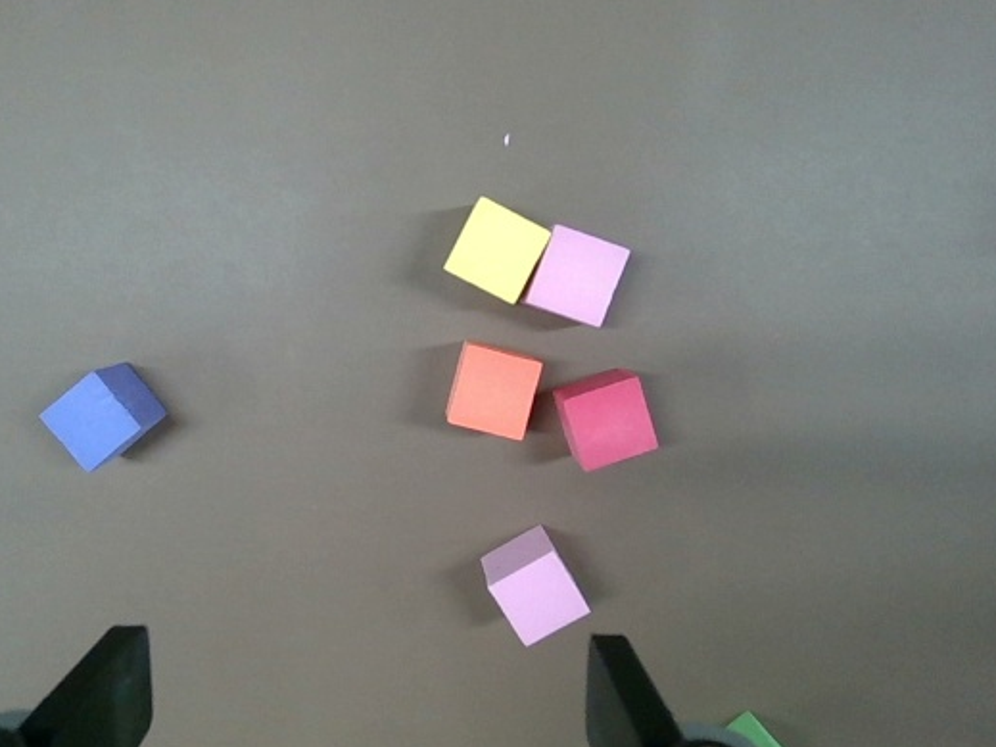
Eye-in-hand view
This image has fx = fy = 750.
Q: Suppose the image is a map with north at the bottom. Is the pink cube located at [605, 411] north of the pink block located at [532, 584]?
A: no
Q: Scanning the photo from top to bottom, do you reach the pink block located at [532, 584] after the orange block located at [498, 381]?
A: yes
